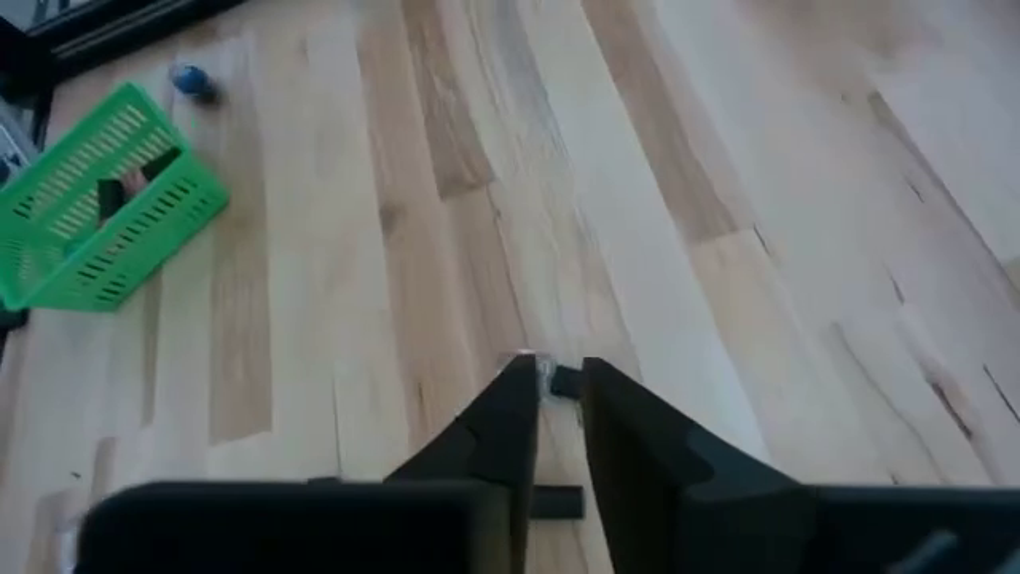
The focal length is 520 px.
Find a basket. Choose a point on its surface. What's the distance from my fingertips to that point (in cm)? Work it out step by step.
Where the fingertips would meet: pixel (560, 376), depth ≈ 10.9 cm
Basket: pixel (75, 263), depth ≈ 33.5 cm
Forward = object depth - fingertip depth = 33.5 - 10.9 = 22.6 cm
Right of the fingertips ≈ -29.6 cm
Down from the fingertips ≈ -3.4 cm
Total distance = √(forward² + right² + down²) = √(22.6² + (-29.6)² + (-3.4)²) = 37.4 cm
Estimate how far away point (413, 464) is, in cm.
6.2
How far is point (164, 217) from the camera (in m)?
0.359
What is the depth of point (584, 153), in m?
0.325
